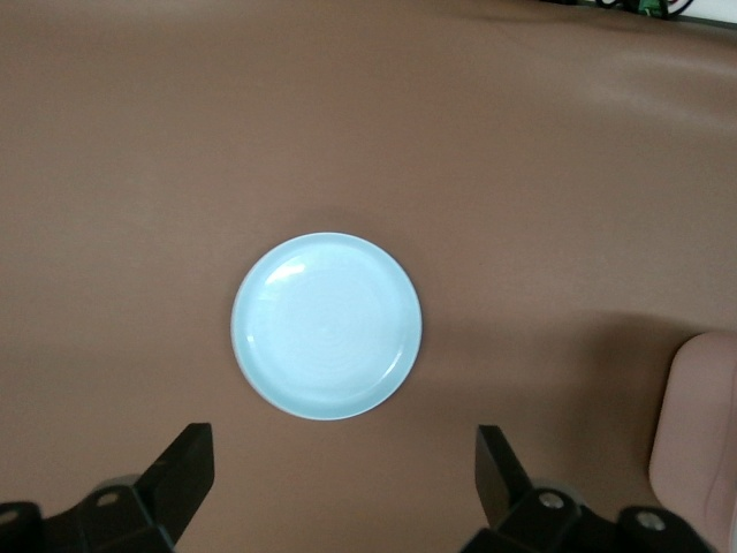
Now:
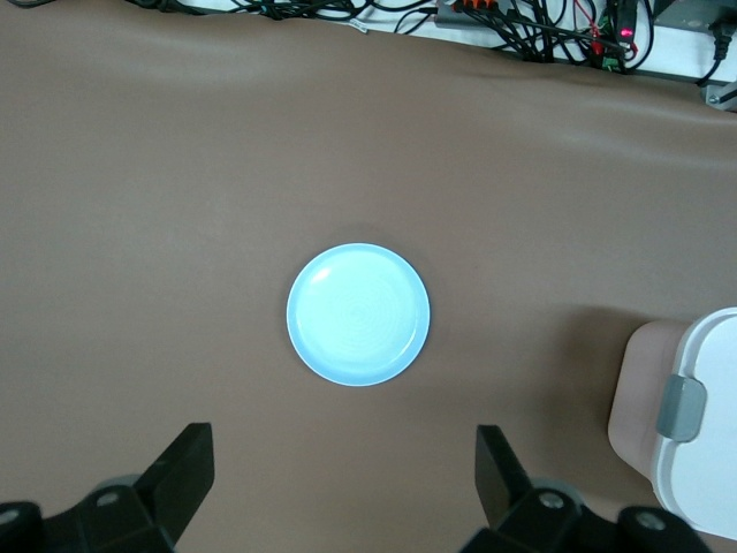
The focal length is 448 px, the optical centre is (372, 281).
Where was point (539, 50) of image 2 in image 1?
out of view
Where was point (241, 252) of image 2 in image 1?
[174, 245]
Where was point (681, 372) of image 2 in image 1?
out of view
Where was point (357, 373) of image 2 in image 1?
[327, 402]
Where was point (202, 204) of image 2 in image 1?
[122, 182]
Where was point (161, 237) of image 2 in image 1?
[68, 225]
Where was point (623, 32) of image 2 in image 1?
out of view
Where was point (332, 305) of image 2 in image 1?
[294, 314]
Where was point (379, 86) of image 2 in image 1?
[355, 30]
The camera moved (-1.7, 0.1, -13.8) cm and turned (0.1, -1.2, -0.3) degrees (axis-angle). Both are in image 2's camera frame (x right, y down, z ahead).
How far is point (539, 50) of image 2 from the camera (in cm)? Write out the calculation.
Same point in image 1: out of view, so can't triangulate
Depth ≈ 61.3 cm
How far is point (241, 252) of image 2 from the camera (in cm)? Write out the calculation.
Same point in image 1: (174, 245)
Lens distortion: small
Corrected for the turn = (174, 245) rotated by (-0.1, 1.2, 0.3) degrees = (185, 245)
Parallax in x = 185 − 241 = -56 px
Pixels from centre = 185 − 372 = -187 px
Depth = (focal length × move right − pixels from centre × move ahead) / parallax = (448 × (-1.7) − (-187) × (-13.8)) / (-56) = (-761.6 − 2580.6) / (-56) = -3342.2 / (-56) = 59.7 cm
